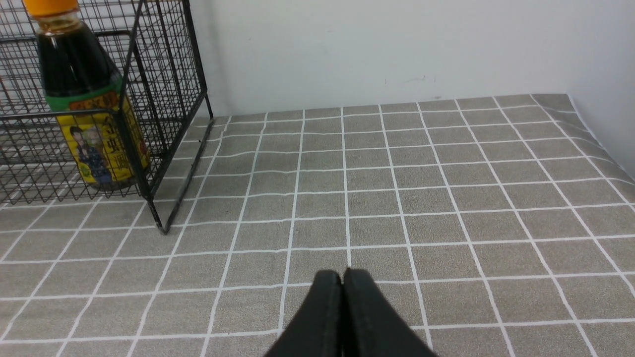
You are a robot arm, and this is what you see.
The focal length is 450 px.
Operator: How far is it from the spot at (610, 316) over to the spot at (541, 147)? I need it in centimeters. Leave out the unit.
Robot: 22.3
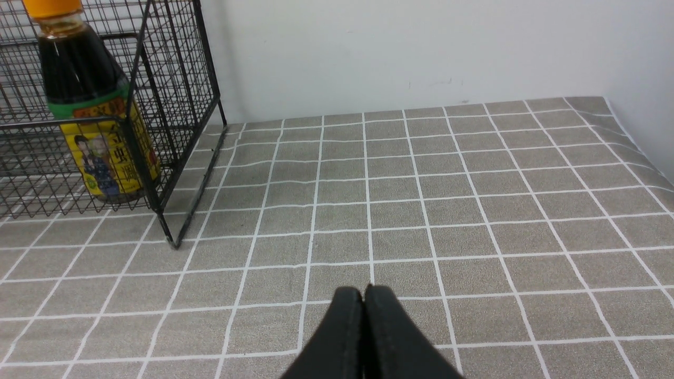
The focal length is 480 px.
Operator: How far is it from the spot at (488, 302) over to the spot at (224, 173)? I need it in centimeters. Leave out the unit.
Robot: 29.2
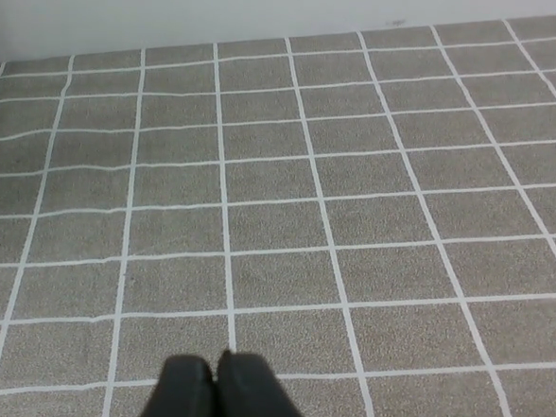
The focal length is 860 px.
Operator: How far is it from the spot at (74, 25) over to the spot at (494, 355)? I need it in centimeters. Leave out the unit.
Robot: 36.1
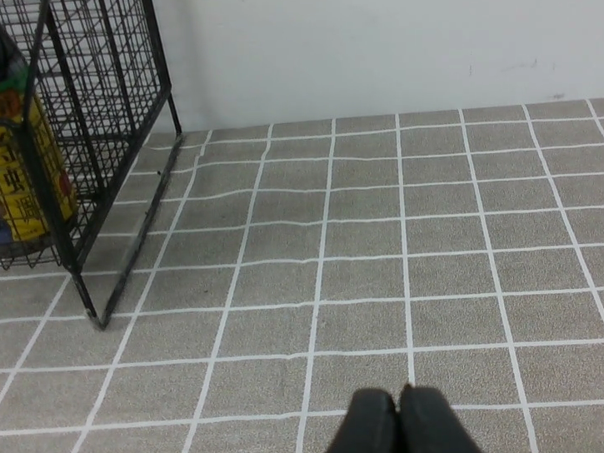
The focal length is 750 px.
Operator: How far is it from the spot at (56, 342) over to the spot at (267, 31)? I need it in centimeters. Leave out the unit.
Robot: 27.5
